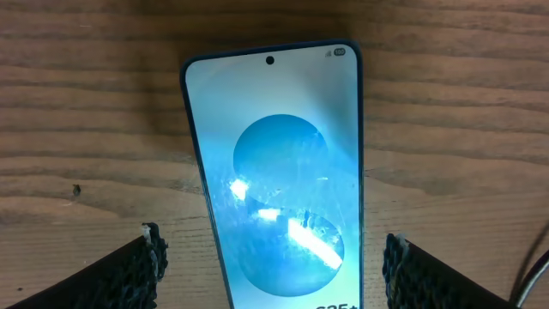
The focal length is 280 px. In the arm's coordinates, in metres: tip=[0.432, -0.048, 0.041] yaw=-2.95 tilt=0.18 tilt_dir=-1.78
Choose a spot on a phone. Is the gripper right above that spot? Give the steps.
Phone: at (273, 163)
Spot straight below the gripper: (268, 201)
Error right in the picture: about 0.002 m
Error up in the picture: about 0.019 m
Picture right, in the arm's axes = (cos(yaw), sin(yaw)) = (cos(-2.95), sin(-2.95)) = (-0.982, -0.190)
Picture up, in the arm's axes = (-sin(yaw), cos(yaw)) = (0.190, -0.982)
Move = error right * picture right + error up * picture up = 0.002 * (-0.982, -0.190) + 0.019 * (0.190, -0.982) = (0.002, -0.019) m
New position = tip + move = (0.432, -0.048) + (0.002, -0.019) = (0.434, -0.067) m
Length of the move = sqrt(0.002^2 + (-0.019)^2) = 0.019 m
Lined up (within 0.02 m)? 0.019 < 0.02, so yes
